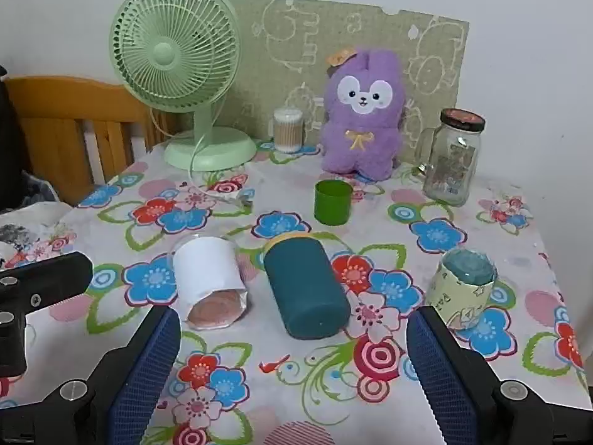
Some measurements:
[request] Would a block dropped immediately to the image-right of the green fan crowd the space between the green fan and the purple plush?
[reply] Yes.
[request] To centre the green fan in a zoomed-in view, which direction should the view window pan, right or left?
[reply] Left.
